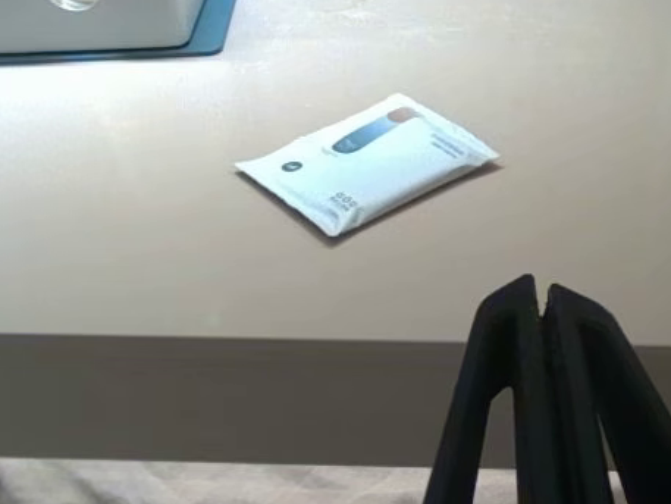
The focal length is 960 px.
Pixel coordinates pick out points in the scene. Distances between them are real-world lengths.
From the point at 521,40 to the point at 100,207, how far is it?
0.326 m

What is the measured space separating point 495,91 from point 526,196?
0.127 meters

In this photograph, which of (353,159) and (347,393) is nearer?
(347,393)

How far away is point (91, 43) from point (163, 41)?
5.0 centimetres

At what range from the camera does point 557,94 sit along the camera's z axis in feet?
2.079

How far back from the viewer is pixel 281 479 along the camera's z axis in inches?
31.03

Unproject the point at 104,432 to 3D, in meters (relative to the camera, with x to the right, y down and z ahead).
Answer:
(-0.120, 0.096, 0.520)

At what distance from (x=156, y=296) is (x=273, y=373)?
7.3 centimetres

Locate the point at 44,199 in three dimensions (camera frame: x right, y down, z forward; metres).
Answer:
(-0.162, -0.028, 0.577)

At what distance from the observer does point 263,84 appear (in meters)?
0.673

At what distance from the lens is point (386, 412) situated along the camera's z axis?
18.92 inches

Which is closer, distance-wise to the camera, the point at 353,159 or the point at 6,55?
the point at 353,159

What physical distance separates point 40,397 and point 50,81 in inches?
10.62

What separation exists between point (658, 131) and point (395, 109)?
0.164 m

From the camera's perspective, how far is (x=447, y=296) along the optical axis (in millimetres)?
476

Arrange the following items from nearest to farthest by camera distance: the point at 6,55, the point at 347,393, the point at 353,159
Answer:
the point at 347,393, the point at 353,159, the point at 6,55

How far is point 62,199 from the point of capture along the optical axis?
0.575 m

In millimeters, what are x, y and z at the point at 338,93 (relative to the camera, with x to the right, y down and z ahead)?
(5, -103, 653)

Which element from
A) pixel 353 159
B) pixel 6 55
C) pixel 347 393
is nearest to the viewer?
pixel 347 393

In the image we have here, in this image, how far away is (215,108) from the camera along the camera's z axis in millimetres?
650

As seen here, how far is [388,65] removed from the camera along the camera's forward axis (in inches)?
26.84

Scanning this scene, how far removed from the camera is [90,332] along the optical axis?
1.569ft
